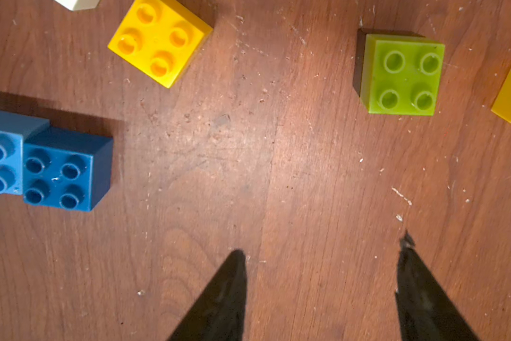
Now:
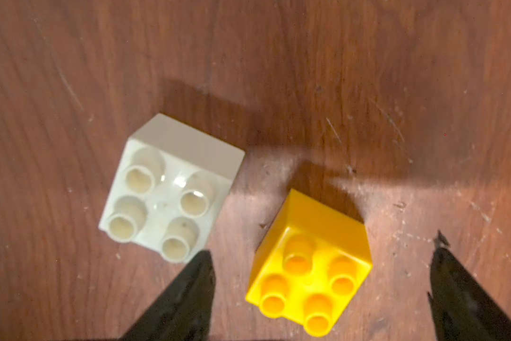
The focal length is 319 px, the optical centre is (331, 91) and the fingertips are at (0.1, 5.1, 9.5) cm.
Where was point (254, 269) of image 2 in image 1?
[117, 26]
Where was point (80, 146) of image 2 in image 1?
out of view
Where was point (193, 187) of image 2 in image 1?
out of view
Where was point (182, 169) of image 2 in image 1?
out of view
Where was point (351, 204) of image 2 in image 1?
[205, 11]
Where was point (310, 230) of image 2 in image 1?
out of view
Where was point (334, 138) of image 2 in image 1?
out of view
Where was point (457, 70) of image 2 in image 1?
out of view
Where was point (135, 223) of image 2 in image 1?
out of view
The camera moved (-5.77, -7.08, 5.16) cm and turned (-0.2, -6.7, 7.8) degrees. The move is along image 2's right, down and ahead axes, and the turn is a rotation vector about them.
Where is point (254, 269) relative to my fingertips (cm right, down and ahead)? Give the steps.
Match in image 1: (117, 26)
Lens distortion: small, but non-square pixels can throw off triangulation
Depth ≈ 11.1 cm
Right of the camera ≈ -2.7 cm
Down from the camera ≈ 5.8 cm
From the fingertips = (right, down, depth) - fingertips = (-2.7, 5.8, 11.1) - (0.1, 5.1, 9.5) = (-2.8, 0.7, 1.6) cm
If I closed now, would that point be between the fingertips? maybe
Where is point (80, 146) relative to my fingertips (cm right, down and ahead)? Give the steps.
Match in image 1: out of view, so can't triangulate
Depth ≈ 10.8 cm
Right of the camera = (x - centre x) × depth / focal length = (80 - 331) × 10.8 / 319 = -8.5 cm
Down from the camera = (y - centre y) × depth / focal length = (146 - 91) × 10.8 / 319 = 1.9 cm
From the fingertips = (right, down, depth) - fingertips = (-8.5, 1.9, 10.8) - (0.1, 5.1, 9.5) = (-8.6, -3.2, 1.3) cm
If I closed now, would that point be between the fingertips? no
